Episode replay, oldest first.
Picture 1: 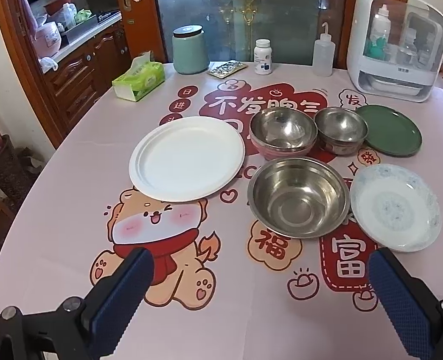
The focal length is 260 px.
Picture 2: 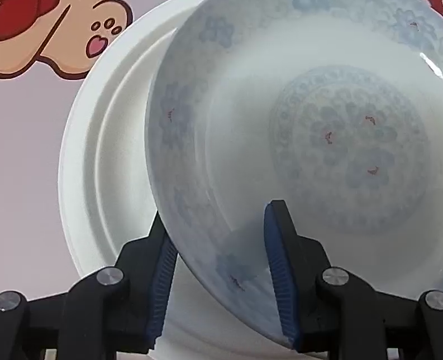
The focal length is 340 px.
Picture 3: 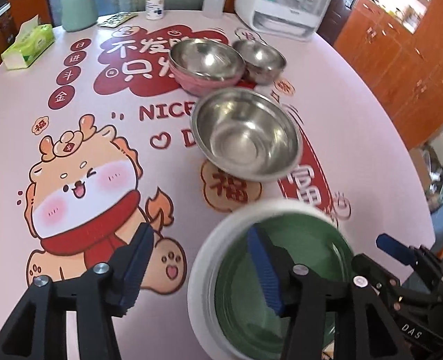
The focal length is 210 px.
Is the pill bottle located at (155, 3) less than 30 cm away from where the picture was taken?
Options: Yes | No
No
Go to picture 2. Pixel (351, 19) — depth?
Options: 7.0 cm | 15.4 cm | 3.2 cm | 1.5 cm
15.4 cm
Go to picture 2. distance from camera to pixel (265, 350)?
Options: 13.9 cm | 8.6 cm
13.9 cm
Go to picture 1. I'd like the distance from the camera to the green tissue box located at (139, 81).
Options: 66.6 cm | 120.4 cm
66.6 cm
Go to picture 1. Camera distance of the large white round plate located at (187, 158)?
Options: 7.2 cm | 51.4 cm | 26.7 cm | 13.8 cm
51.4 cm
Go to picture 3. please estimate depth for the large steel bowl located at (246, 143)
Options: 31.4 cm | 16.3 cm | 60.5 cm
31.4 cm
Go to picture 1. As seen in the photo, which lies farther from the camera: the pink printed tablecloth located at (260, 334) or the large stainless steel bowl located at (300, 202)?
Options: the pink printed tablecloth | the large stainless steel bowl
the large stainless steel bowl
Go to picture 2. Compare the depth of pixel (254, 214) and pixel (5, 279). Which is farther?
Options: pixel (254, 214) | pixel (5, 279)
pixel (5, 279)
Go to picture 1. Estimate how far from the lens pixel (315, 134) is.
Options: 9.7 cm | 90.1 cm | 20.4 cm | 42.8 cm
42.8 cm
